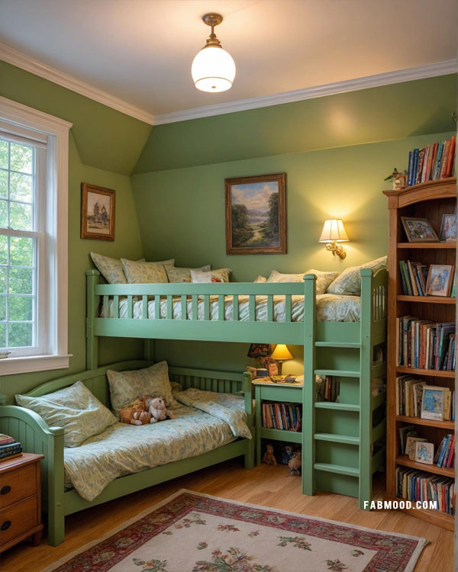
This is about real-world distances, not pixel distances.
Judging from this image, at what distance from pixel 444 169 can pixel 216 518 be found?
8.01ft

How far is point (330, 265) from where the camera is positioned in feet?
13.6

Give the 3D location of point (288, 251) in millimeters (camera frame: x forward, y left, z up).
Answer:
(4320, -476, 280)

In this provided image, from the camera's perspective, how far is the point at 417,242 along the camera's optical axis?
335cm

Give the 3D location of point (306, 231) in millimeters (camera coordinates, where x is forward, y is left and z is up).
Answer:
(4242, -612, 431)

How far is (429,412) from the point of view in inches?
128

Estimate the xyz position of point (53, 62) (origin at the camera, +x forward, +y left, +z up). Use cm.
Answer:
(342, 112, 142)

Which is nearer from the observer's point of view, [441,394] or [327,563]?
[327,563]

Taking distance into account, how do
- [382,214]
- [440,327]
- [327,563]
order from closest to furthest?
1. [327,563]
2. [440,327]
3. [382,214]

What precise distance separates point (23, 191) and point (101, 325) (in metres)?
1.13

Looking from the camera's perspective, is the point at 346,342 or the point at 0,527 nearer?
the point at 0,527

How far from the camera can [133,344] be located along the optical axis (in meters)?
4.76

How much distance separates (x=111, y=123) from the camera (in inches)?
165

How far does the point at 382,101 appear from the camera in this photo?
12.0ft

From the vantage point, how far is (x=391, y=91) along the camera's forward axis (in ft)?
11.7

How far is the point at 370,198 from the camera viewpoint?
13.1 ft

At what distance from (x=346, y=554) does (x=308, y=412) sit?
0.96 metres

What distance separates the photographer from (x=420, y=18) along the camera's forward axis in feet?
9.23

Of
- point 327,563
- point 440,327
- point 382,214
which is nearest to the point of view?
point 327,563

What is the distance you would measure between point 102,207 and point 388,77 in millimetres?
2371

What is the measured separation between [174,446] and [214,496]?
0.40m

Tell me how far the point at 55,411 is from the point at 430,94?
3158mm

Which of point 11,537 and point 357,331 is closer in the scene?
point 11,537
